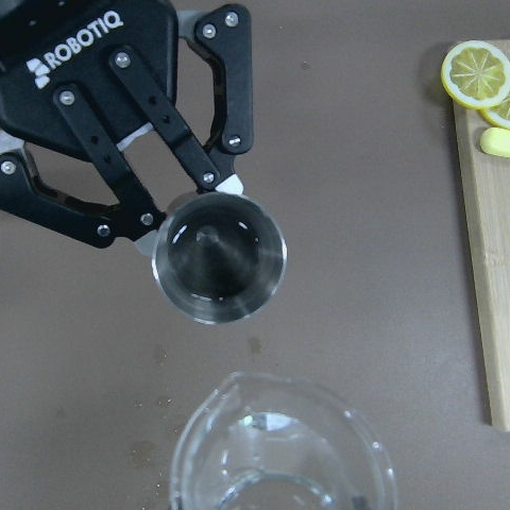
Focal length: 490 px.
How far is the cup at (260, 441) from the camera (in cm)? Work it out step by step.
Actual size ≈ 16.5 cm
Edge pixels: (179, 441), (379, 441)
Size in pixels = 379 − 179 = 200 px
Depth = focal length × actual size / size in pixels = 490 × 16.5 / 200 = 40.4 cm
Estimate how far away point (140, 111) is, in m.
0.193
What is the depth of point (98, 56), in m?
0.186
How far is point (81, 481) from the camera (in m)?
0.373
